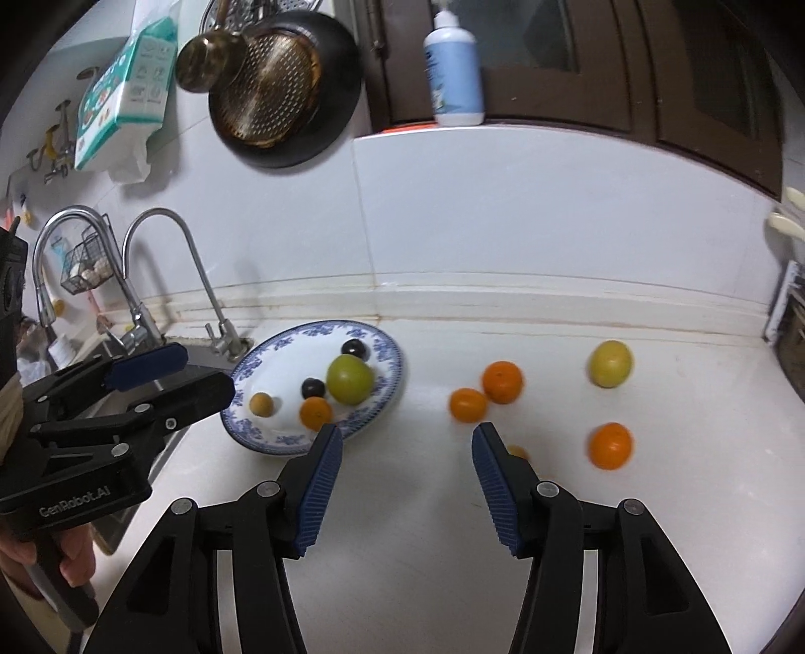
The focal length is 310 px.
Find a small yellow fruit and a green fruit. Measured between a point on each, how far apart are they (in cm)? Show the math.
Small yellow fruit: at (262, 404), depth ≈ 29.3 cm
Green fruit: at (350, 379), depth ≈ 28.4 cm
Offset across the image ≈ 10.2 cm
Depth offset = 29.3 - 28.4 = 0.9 cm
Total distance = √(offset across the image² + depth offset²) = √(10.2² + 0.9²) = 10.2 cm
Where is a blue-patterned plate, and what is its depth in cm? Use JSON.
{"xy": [382, 342], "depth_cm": 37.1}
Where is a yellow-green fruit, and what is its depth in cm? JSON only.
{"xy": [611, 362], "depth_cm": 26.0}
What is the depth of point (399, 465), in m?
0.248
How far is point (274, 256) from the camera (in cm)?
42.7
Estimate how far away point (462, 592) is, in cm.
15.6
